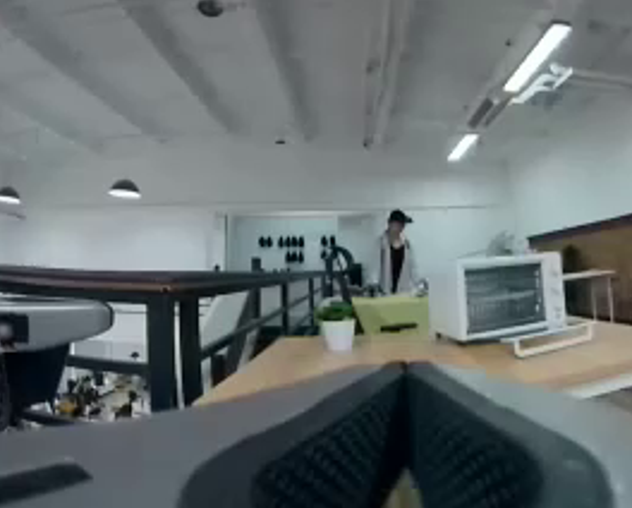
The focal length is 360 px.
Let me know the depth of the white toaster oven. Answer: Roughly 3.6 ft
